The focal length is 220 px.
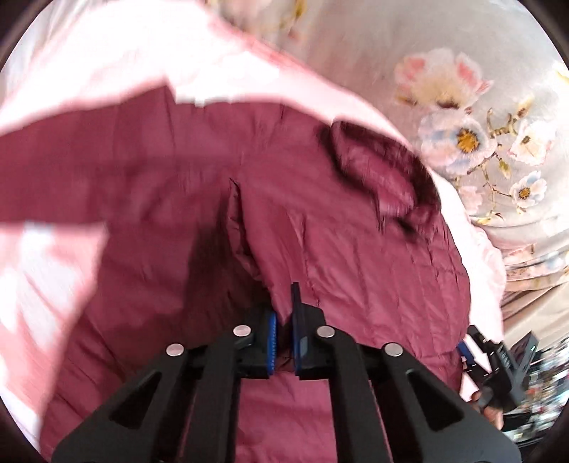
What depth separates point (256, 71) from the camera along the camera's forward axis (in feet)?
1.02

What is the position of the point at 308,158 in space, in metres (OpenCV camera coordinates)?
(0.029, -0.087, 0.252)

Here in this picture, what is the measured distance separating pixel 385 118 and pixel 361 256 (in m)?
0.38

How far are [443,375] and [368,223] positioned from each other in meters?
0.26

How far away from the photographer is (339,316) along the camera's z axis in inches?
6.92

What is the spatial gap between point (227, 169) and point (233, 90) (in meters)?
0.17

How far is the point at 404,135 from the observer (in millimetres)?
439

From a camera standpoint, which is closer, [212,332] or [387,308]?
[212,332]

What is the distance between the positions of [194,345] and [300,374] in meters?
0.09

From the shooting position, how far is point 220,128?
0.701 ft

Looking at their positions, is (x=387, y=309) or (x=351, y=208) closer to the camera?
(x=387, y=309)

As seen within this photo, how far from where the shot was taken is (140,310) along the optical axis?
0.11 m

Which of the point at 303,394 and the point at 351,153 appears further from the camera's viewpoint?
the point at 351,153

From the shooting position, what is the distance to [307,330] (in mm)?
81

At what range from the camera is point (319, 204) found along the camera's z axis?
0.23 metres

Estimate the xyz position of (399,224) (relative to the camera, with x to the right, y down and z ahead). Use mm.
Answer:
(166, -8, 287)

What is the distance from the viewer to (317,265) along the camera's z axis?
19.0 cm
